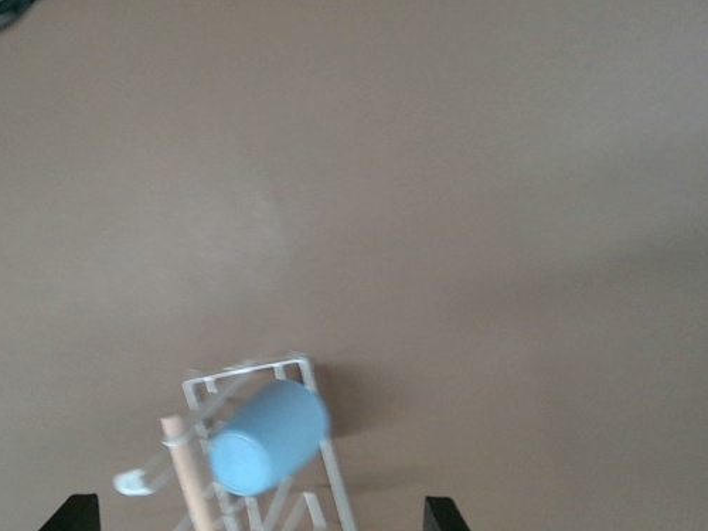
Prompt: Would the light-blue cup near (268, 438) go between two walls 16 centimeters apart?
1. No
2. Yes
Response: 2.

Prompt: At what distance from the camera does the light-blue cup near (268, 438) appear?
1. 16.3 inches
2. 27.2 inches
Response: 1.

